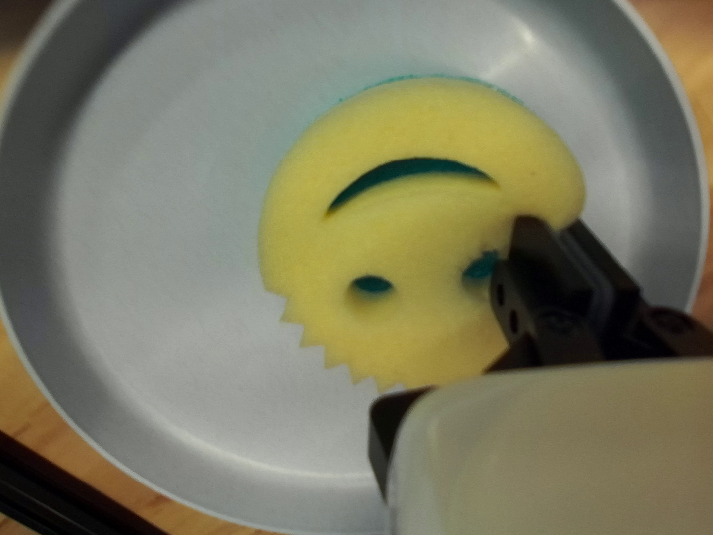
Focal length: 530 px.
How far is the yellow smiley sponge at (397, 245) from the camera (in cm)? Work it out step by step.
True size ≈ 10.0 cm
Opposite edges: (331, 366), (486, 85)
Apparent size = √((486 − 331)² + (366 − 85)²) = 321 px
Distance from the camera = focal length × true size ÷ apparent size = 530 × 10.0 ÷ 321 = 16.5 cm
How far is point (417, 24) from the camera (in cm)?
16.4
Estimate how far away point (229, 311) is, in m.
0.215
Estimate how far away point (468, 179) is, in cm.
14.5
